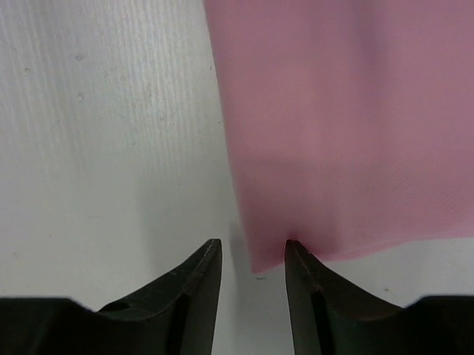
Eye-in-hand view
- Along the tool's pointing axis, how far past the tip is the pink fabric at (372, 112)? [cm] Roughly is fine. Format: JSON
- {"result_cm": 5}
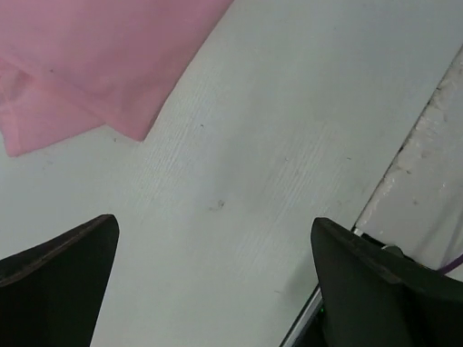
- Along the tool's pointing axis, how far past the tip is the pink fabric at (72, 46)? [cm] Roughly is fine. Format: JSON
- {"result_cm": 25}
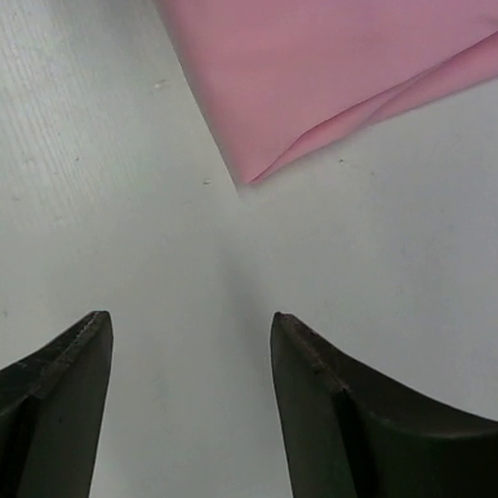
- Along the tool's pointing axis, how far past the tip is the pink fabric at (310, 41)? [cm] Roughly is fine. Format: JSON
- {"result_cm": 15}
